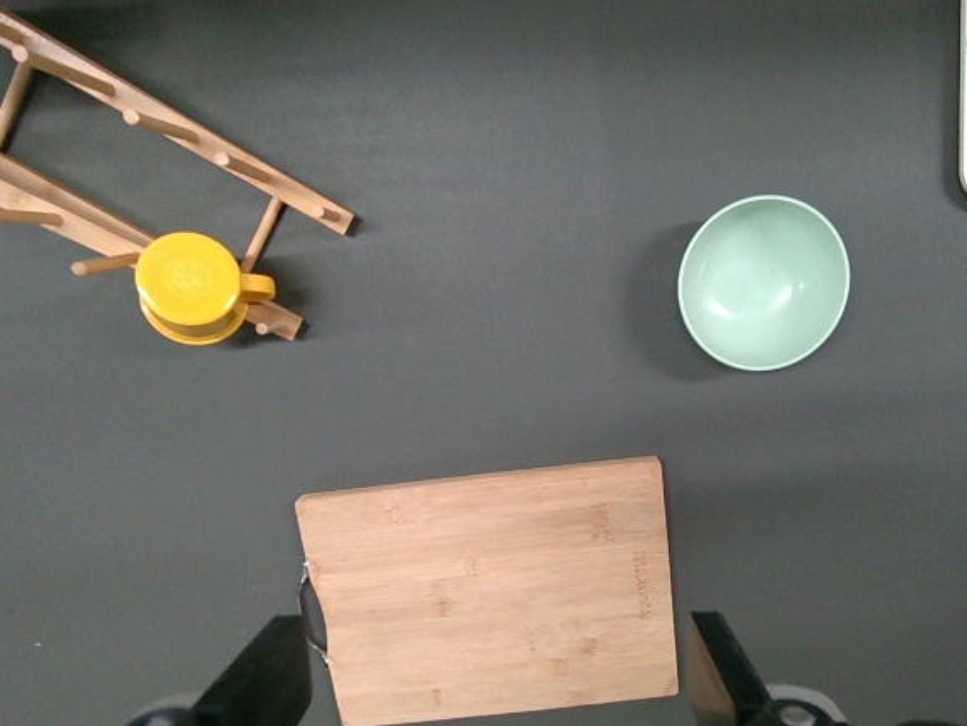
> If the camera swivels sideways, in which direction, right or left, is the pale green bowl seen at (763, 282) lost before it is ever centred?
Left
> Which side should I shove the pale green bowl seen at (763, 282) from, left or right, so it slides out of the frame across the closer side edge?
Left
